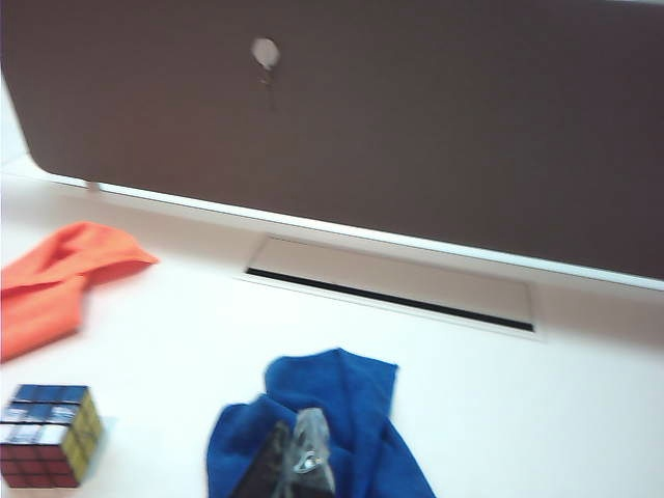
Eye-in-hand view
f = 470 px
Between the spot at pixel (550,381) and the spot at pixel (442,251), the object deeper in the scene is the spot at pixel (442,251).
The estimated depth of the spot at pixel (80,417) from the camera is 0.383 m.
The difference in camera distance, the spot at pixel (163,79) minus the spot at pixel (647,143), is 0.091 m.
The spot at pixel (251,268) has a depth from the camera of 0.633 m.
